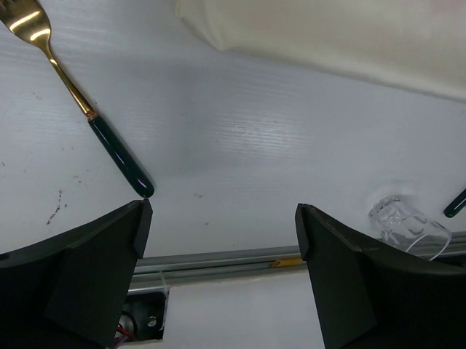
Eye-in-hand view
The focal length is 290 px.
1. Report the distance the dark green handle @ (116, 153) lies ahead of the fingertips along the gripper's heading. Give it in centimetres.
Roughly 7.3 cm.
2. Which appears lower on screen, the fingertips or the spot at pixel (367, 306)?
The spot at pixel (367, 306) is lower in the picture.
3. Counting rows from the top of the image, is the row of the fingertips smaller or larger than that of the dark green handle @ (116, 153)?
The row number is larger for the fingertips.
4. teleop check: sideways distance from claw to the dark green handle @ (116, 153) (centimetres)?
8.5 cm left, approximately.
